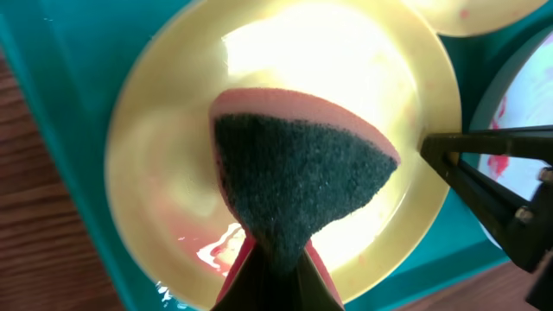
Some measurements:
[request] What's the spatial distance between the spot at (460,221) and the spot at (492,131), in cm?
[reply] Straight line: 9.5cm.
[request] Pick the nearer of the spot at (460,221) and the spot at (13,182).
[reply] The spot at (13,182) is closer to the camera.
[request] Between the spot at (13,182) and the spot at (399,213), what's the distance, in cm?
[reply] That's roughly 22.4cm.
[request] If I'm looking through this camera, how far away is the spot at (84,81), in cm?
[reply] About 12.8cm.
